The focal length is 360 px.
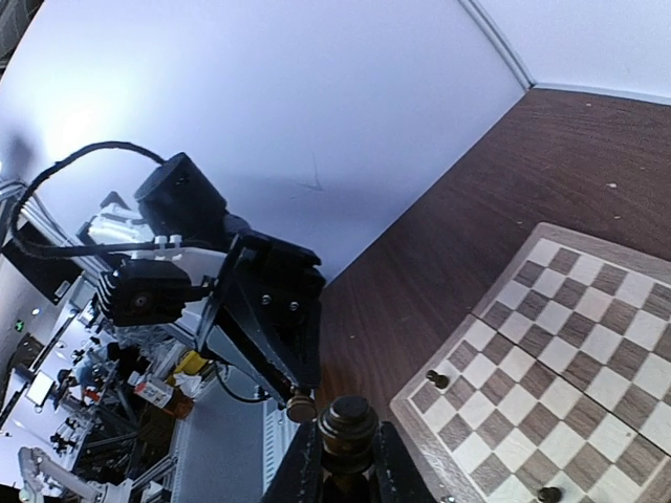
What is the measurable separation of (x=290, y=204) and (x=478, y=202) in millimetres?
376

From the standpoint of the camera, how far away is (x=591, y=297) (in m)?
0.276

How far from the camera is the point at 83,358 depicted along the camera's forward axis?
2.766m

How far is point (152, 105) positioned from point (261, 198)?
0.992 feet

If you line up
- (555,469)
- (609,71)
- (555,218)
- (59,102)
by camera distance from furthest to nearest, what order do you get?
(59,102)
(609,71)
(555,218)
(555,469)

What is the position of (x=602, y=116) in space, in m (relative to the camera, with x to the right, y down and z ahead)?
(0.410, -0.206, 0.427)

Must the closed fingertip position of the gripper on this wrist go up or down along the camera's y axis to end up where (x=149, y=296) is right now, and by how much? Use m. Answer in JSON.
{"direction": "up", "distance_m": 0.027}

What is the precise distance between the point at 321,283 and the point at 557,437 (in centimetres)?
22.9

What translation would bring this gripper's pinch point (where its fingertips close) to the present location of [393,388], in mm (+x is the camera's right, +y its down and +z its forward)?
(66, 126, 341)

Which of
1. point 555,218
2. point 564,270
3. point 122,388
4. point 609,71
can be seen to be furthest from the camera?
point 122,388

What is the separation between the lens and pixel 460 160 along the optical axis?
2.242ft

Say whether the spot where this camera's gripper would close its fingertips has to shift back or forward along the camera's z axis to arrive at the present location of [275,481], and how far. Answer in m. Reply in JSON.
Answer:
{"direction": "back", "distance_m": 0.029}

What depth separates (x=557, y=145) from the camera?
477mm

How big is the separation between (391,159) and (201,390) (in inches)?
31.65

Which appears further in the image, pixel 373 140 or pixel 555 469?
pixel 373 140

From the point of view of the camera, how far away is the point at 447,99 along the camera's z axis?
2.267 ft

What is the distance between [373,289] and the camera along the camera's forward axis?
622 mm

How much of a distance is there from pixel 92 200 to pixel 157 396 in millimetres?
549

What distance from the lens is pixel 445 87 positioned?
68.1 centimetres

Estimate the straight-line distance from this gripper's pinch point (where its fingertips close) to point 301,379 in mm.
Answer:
93

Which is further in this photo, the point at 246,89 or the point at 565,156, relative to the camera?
the point at 246,89

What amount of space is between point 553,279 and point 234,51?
64.7 centimetres

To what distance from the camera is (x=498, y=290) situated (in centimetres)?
37.6

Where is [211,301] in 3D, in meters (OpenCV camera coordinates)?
(-0.090, 0.036, 0.233)

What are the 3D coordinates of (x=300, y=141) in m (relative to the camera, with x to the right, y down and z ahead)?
(-0.081, -0.212, 0.684)

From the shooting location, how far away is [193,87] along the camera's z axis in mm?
604

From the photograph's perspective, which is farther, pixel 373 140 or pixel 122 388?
pixel 122 388
